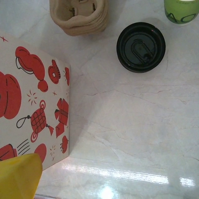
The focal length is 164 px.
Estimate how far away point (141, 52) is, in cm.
31.7
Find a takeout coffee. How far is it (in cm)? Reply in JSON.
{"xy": [141, 46], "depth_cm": 31.7}
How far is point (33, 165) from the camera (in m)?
0.086
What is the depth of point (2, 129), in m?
0.184
